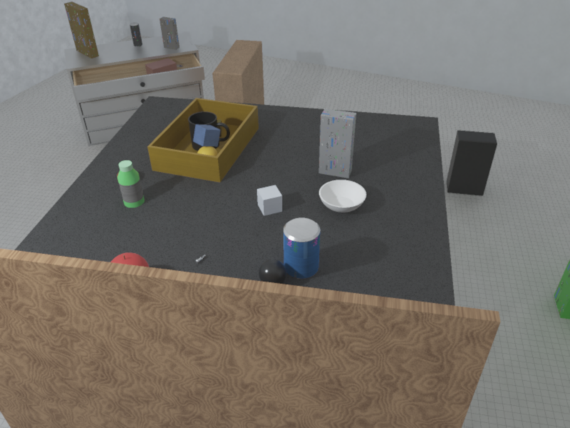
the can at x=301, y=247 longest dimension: 0.13 m.
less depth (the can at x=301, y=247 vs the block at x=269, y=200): The can.
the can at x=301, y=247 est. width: 0.07 m.
